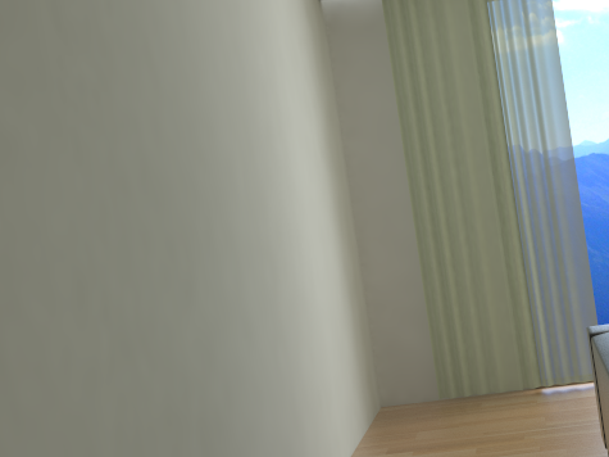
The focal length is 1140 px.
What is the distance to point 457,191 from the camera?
6883 millimetres

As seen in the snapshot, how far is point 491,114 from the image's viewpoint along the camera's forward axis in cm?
682

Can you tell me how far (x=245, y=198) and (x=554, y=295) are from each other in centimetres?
296

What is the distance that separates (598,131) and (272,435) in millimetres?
9337

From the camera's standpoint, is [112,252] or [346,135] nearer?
[112,252]

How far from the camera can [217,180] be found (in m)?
4.08

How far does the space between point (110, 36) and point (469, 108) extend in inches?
156

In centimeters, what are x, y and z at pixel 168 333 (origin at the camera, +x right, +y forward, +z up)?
(-39, 332, -30)

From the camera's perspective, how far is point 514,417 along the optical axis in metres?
6.21

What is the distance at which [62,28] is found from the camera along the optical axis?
2.86m

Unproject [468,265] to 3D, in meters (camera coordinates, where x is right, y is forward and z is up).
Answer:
(1.00, 6.89, -0.22)

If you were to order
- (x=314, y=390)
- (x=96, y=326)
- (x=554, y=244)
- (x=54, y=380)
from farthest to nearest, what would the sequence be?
(x=554, y=244) → (x=314, y=390) → (x=96, y=326) → (x=54, y=380)

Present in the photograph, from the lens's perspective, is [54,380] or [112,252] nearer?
[54,380]

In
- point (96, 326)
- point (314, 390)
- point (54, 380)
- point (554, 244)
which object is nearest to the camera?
point (54, 380)

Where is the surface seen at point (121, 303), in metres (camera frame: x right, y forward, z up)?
(-0.47, 2.99, -0.19)

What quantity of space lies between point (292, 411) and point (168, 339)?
1.53 m

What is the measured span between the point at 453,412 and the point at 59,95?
4.34m

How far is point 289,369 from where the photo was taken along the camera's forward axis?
188 inches

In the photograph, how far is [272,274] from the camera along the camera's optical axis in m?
4.72

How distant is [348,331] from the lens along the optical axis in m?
6.34

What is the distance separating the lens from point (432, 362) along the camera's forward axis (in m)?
7.08

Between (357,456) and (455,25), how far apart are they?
2673 mm
